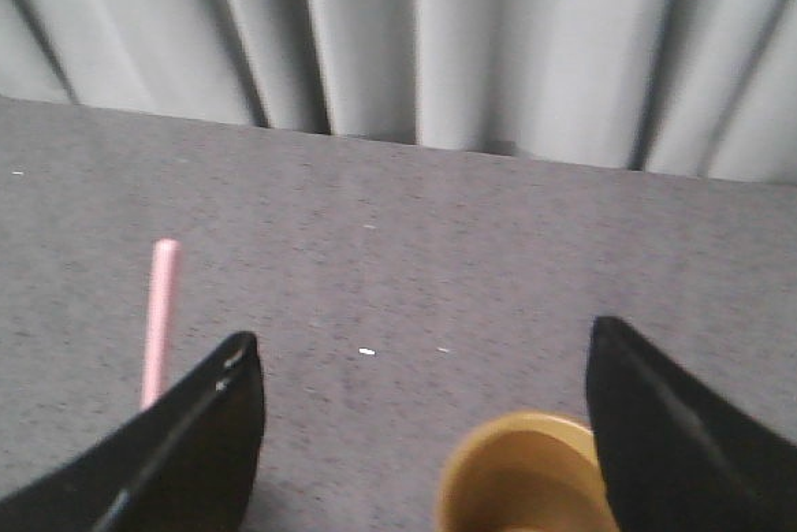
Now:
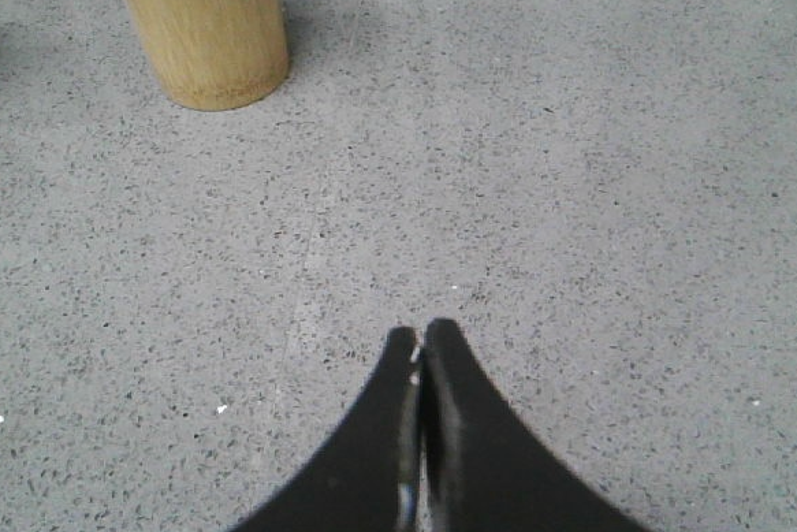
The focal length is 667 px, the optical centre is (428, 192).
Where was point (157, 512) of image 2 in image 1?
out of view
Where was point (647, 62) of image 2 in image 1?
out of view
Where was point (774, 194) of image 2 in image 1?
out of view
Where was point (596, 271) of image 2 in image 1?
out of view
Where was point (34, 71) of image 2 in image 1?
out of view
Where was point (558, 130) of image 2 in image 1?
out of view
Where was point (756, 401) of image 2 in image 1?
out of view
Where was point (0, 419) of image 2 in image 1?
out of view
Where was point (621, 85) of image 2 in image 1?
out of view
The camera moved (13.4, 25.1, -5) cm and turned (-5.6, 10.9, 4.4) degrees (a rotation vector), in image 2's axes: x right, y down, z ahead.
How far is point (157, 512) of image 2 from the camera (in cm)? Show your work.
Match in image 1: out of view, so can't triangulate
Depth by eye ≈ 24.5 cm
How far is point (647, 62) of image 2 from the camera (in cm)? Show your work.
Match in image 1: out of view, so can't triangulate
Depth by eye ≈ 41.1 cm
